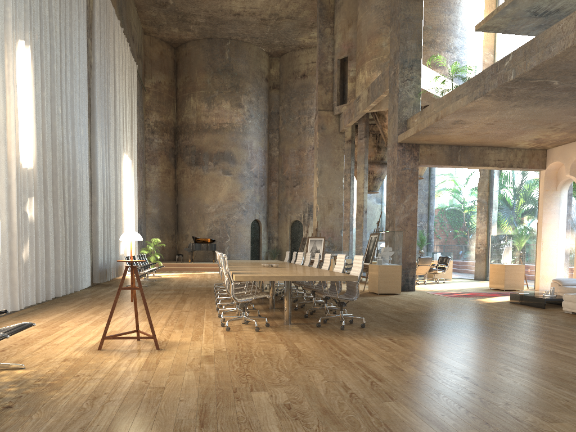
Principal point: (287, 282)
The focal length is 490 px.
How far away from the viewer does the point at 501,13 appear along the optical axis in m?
10.5

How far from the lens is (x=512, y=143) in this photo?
1265 centimetres

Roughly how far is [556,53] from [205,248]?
18.8 m

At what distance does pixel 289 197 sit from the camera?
2690 centimetres

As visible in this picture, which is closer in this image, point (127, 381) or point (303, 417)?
point (303, 417)

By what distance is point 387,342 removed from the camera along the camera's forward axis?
5.94m

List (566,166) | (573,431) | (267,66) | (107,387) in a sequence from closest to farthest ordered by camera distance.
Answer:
(573,431) < (107,387) < (566,166) < (267,66)

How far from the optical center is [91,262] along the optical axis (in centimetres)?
1350

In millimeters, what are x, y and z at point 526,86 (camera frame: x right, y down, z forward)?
(3986, -3280, 8252)

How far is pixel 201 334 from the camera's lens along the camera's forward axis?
6.33 meters

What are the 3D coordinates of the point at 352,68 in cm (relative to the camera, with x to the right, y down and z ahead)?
(245, -808, 1863)

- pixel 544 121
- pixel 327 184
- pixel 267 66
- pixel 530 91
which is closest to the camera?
pixel 530 91

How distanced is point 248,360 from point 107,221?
11239 millimetres

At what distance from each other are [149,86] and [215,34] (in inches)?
164

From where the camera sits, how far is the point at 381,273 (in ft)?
39.3

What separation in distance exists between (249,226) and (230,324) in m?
19.3

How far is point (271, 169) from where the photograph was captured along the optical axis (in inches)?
1086

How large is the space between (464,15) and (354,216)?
12.4m

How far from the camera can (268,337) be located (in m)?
6.18

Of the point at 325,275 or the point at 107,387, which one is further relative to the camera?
the point at 325,275

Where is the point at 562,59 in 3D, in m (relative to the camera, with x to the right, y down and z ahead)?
(3.93, -3.20, 7.07)

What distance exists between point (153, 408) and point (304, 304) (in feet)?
20.4

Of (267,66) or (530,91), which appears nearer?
(530,91)
